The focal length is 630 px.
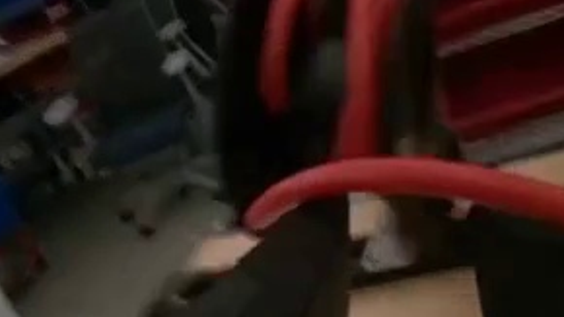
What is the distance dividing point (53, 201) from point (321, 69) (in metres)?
4.62

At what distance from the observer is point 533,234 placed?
0.08m

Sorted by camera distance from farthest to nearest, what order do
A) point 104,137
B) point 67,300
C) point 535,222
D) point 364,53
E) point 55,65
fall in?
1. point 55,65
2. point 104,137
3. point 67,300
4. point 364,53
5. point 535,222

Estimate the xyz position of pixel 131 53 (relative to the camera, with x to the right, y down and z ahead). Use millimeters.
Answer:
(-781, -558, 3399)

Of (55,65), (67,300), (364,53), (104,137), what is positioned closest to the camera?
(364,53)

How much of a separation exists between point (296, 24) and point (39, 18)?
525.0 cm

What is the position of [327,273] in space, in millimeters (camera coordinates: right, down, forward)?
(6, 13, 75)

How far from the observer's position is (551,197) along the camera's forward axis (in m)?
0.08

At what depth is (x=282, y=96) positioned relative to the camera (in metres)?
0.14

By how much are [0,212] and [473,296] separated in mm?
3031

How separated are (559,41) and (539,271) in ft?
6.48

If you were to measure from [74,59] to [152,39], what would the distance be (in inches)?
19.29

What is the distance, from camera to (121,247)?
3256 mm

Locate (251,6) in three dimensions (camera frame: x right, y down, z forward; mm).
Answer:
(-6, -32, 133)

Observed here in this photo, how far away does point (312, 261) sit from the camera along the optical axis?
76mm

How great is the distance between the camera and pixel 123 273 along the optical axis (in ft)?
9.80

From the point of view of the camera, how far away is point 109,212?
376.9cm

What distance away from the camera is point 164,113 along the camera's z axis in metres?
3.35

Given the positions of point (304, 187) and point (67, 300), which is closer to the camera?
point (304, 187)

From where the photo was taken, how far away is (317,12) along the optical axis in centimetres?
14.7

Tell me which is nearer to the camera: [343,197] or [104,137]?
[343,197]

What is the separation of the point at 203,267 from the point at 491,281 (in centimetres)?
77.7

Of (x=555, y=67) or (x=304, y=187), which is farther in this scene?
(x=555, y=67)
